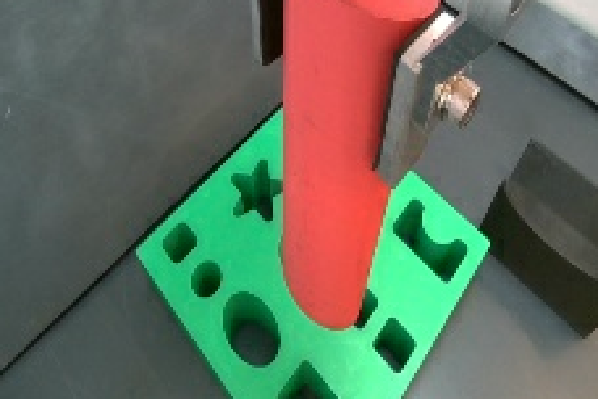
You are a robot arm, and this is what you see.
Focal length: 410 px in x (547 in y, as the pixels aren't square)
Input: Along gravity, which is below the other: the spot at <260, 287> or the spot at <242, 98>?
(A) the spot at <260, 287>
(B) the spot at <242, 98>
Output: B
